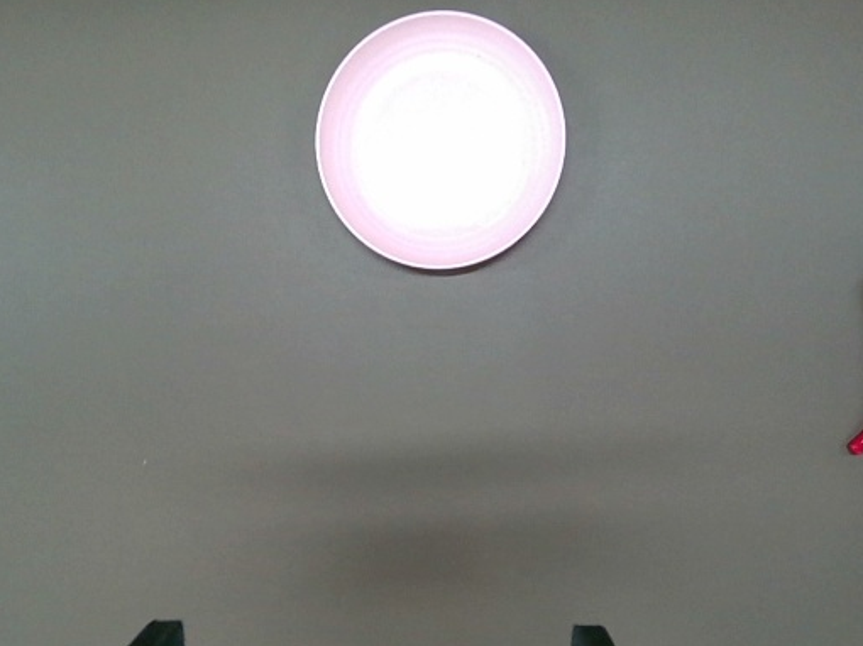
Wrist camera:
1. I'm curious how wide the pink plate is. Measure in inches. Round it.
It measures about 8 inches.
2. Checking: how far is the pink plate from my camera right now, in inches? Round it.
The camera is 21 inches from the pink plate.
